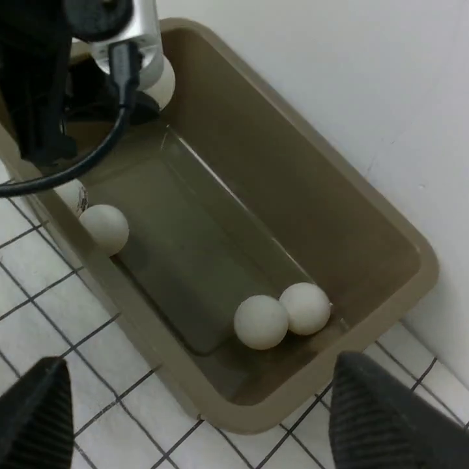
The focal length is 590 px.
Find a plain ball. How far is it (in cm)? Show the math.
Location: (262, 320)
Endpoints: (261, 295), (261, 350)
Size in pixels = 350 - 295 = 55 px
Real size ~ 3.9 cm
Distance = focal length * real size / size in pixels = 590 * 3.9 / 55 = 41.8 cm
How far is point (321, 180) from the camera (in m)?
0.466
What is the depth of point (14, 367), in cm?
39.0
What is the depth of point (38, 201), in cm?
36.3
